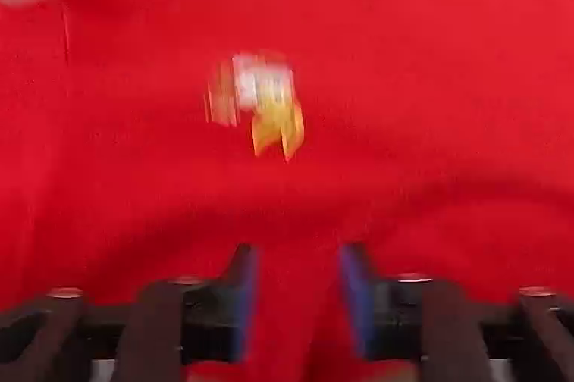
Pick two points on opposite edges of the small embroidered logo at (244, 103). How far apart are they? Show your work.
Physical size ≈ 4.2 cm
Opposite edges: (207, 98), (301, 112)
Size in the image = √((301 - 207)² + (112 - 98)²) = 95 px
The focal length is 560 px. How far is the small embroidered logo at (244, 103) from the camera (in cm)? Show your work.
Distance = focal length × physical size / size in the image = 560 × 4.2 / 95 = 24.8 cm
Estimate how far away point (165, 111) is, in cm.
23.6
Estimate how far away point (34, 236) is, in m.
0.193
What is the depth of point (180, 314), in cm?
8.7
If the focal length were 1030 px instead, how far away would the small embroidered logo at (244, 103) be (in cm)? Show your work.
Distance = focal length × physical size / size in the image = 1030 × 4.2 / 95 = 45.5 cm
